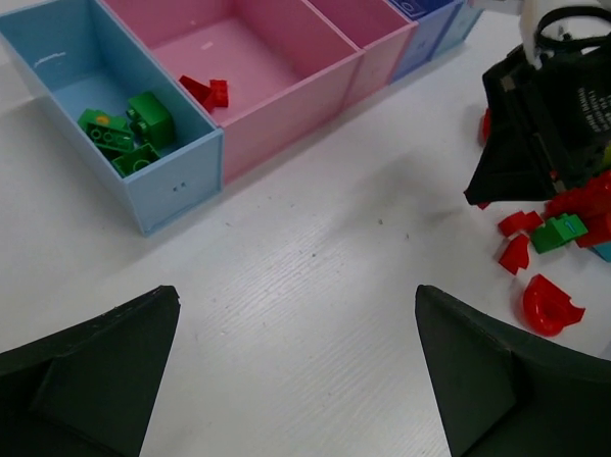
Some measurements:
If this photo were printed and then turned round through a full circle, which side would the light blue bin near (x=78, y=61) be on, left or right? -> Left.
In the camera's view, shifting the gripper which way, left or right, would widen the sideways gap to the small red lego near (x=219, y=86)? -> Right.
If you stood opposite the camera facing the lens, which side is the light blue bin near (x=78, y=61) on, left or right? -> Right.
